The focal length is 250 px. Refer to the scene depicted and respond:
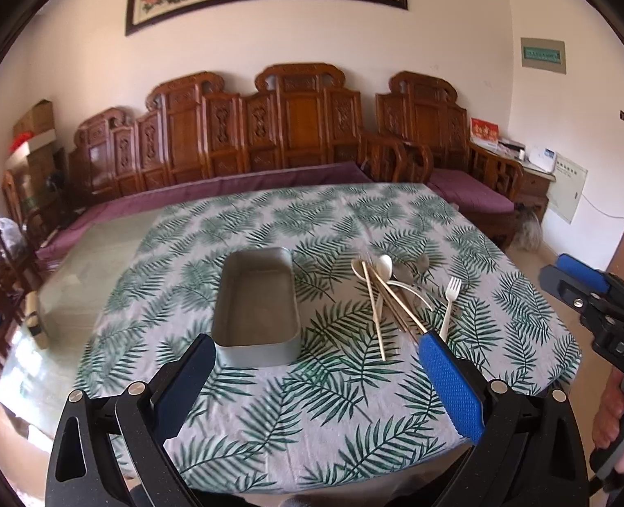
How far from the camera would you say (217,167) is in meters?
1.342

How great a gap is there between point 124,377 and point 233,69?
1550 mm

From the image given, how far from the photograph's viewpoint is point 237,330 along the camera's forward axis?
1.215 ft

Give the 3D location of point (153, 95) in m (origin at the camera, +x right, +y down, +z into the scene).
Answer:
(-0.974, -0.977, 1.089)

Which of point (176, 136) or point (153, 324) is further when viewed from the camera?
point (176, 136)

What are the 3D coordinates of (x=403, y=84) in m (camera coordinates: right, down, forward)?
(0.567, -1.080, 1.255)

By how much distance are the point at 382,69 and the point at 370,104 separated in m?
0.267

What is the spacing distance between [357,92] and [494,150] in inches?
40.19

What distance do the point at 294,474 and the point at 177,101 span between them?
1.689m

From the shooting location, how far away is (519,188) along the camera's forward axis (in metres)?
1.039

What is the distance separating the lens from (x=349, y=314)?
0.395 meters

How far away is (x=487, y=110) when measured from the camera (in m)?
1.342

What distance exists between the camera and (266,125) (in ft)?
4.236

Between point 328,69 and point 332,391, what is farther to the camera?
point 328,69

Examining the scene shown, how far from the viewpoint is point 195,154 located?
1296mm

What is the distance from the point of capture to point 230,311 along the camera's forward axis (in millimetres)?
400

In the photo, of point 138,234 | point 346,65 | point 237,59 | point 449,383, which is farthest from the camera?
point 346,65
